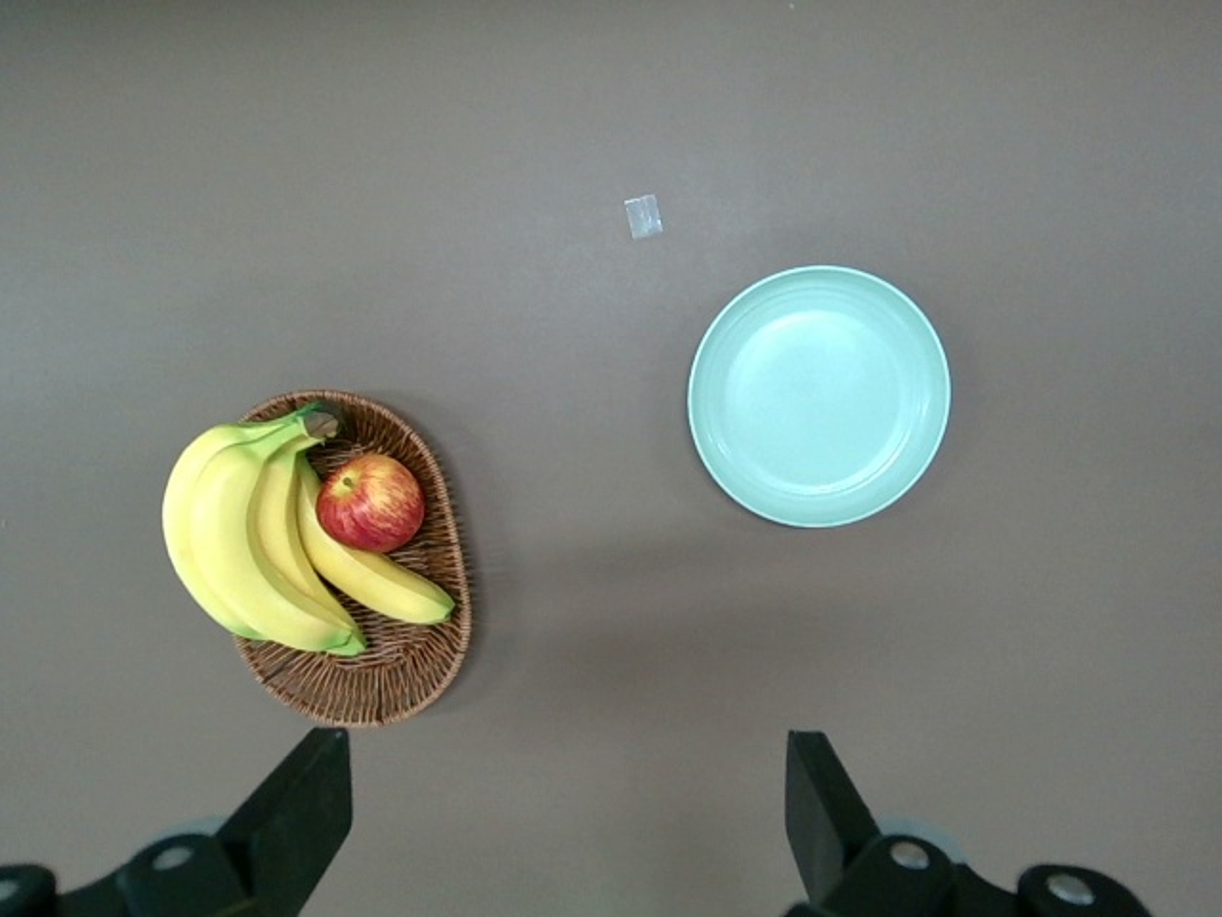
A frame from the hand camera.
1. What is the distance between the camera and the small pale scrap at (642, 209)?
Around 568 millimeters.
2. With the gripper opened to 100 millimeters, will the plate at (821, 377) fit between the fingers?
No.
3. Could you tell me how far apart the small pale scrap at (642, 209) and the plate at (821, 377) really are?
Around 190 millimeters.
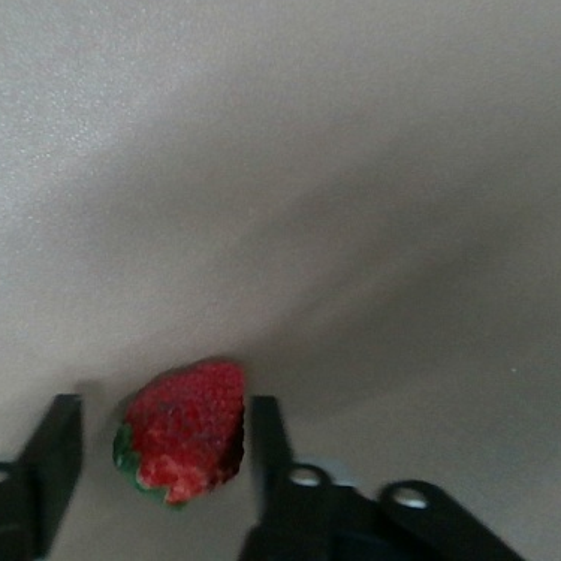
4. What is the distance between the camera and the strawberry at (177, 445)?
Around 137 millimeters.
5. With the gripper opened to 80 millimeters, will the strawberry at (177, 445) fit between the fingers?
Yes.
